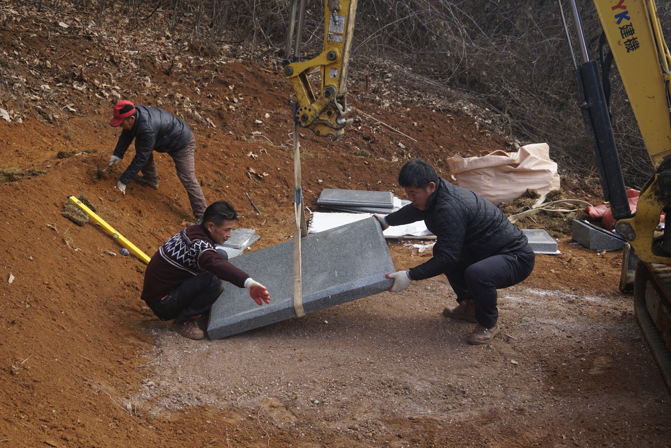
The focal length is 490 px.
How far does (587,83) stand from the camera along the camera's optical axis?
3.14 metres

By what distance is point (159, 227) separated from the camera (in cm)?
581

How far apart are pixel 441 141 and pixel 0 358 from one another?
812 centimetres

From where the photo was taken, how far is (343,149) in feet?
29.3

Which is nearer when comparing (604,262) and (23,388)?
(23,388)

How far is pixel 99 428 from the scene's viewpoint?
2584 millimetres

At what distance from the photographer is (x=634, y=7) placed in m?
2.90

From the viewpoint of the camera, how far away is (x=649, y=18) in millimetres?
2864

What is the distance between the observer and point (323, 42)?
4.35 metres

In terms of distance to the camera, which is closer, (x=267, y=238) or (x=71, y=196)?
(x=71, y=196)

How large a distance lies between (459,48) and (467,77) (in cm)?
82

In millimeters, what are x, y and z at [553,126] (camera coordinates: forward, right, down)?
(10200, 4509, -2023)

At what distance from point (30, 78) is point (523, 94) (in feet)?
31.1

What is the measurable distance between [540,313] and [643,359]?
0.90m

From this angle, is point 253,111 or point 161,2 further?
point 161,2

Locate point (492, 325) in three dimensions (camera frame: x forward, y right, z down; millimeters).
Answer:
(3655, 1170, 753)

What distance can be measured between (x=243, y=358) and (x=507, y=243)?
6.90 feet

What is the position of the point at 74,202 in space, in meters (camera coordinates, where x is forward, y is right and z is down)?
(4.91, -2.63, -0.21)

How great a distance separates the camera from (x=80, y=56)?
8.34m

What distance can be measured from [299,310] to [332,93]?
174 centimetres

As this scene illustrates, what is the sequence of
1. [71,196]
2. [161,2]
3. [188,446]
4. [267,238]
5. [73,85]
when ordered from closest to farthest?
[188,446], [71,196], [267,238], [73,85], [161,2]

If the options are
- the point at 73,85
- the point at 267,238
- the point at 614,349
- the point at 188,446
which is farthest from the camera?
the point at 73,85

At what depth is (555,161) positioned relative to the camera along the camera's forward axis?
945 cm
